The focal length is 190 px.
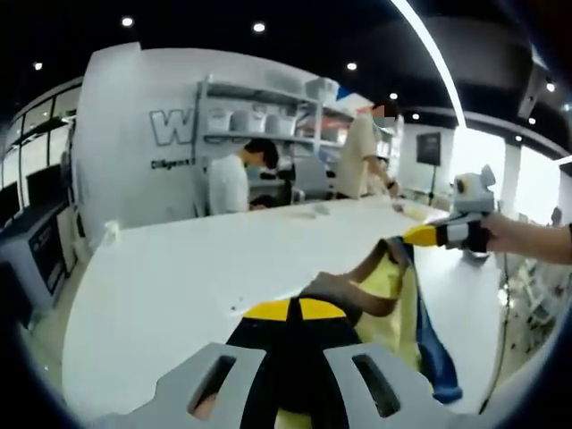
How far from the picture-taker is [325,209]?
42.78 inches

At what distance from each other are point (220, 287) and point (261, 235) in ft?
1.13

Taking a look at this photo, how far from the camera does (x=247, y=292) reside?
0.45m

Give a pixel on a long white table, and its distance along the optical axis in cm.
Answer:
(179, 277), 45.8 cm

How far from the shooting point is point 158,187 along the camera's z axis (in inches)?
76.59

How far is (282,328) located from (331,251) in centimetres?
62.7

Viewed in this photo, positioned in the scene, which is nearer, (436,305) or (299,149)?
(436,305)

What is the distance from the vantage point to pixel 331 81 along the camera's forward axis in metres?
2.34

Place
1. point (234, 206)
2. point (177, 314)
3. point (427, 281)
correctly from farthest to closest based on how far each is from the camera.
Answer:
point (234, 206) > point (427, 281) > point (177, 314)

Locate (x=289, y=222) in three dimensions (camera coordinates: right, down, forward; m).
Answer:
(-0.008, 0.034, 0.932)

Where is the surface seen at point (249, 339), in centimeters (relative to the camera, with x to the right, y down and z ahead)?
(-1.8, 5.5, 7.0)

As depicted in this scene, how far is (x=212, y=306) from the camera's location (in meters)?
0.39

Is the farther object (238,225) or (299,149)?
(299,149)

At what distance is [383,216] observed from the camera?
1136 millimetres

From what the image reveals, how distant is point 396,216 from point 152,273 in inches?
53.54

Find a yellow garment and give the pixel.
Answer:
(393,295)

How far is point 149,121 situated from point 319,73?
2838 mm

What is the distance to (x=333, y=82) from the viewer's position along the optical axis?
2379 millimetres

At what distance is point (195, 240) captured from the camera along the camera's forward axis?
26.57 inches
